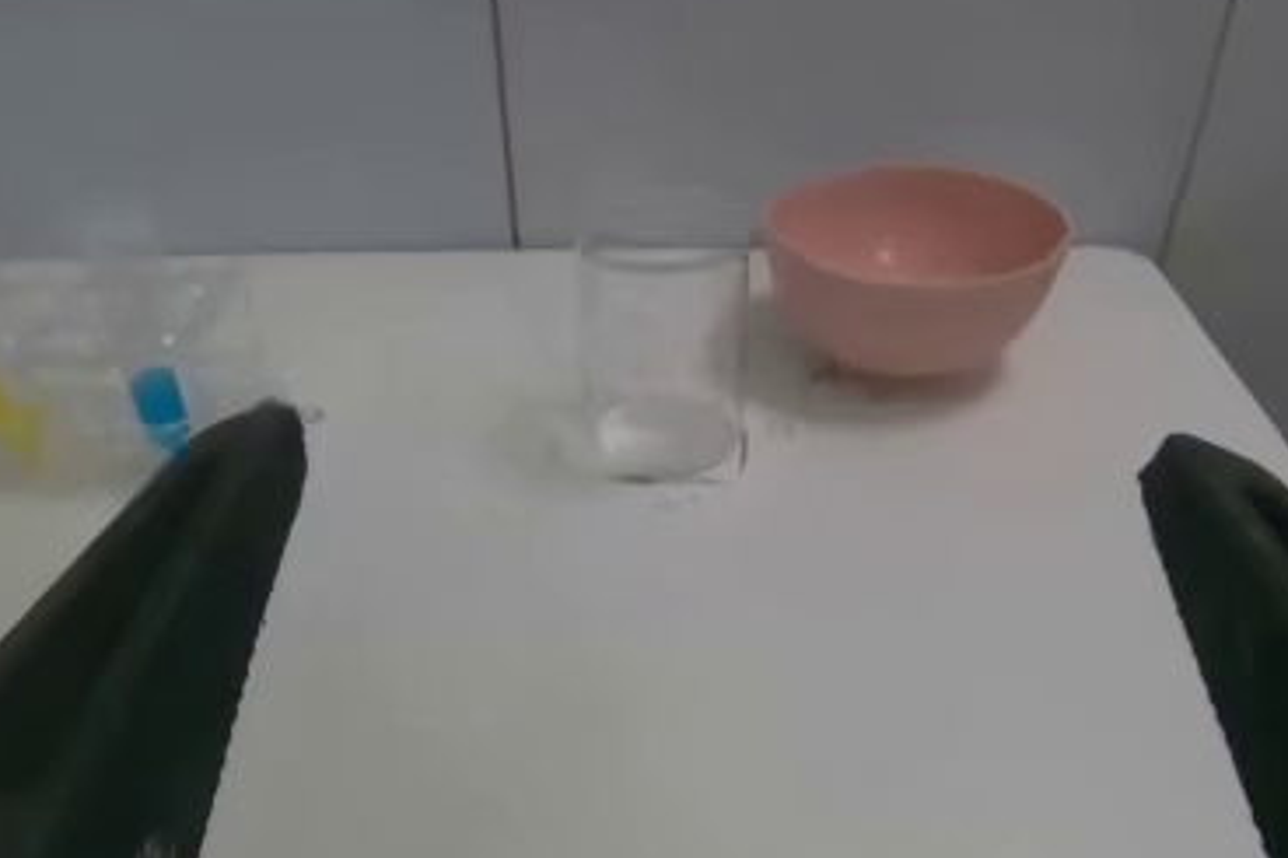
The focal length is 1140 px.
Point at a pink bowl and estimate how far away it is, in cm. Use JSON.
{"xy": [922, 250], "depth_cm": 61.8}
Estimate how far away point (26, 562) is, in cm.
48.4
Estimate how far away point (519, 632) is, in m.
0.439
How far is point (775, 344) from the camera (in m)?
0.605
